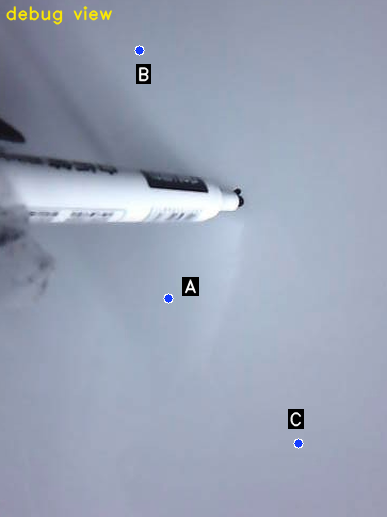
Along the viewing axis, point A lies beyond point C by 1.0 inches.
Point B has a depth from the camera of 7.9 inches.
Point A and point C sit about 2.4 inches from each other.
